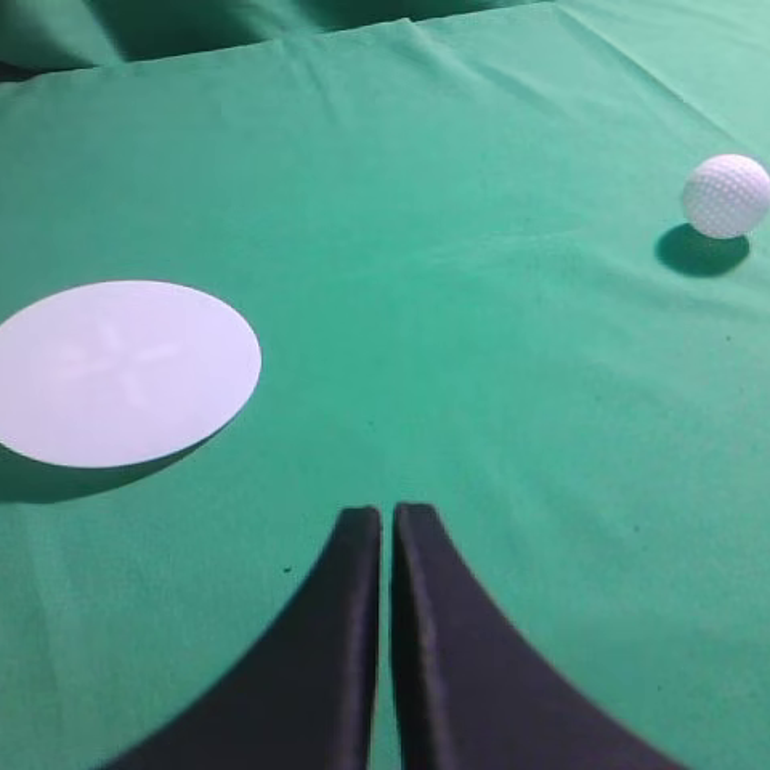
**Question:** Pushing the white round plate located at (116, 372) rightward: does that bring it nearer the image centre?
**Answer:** Yes.

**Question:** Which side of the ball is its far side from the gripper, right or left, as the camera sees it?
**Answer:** Right.

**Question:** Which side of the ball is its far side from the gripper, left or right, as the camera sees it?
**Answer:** Right.

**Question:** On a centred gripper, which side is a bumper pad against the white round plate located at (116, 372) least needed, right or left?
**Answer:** Right.

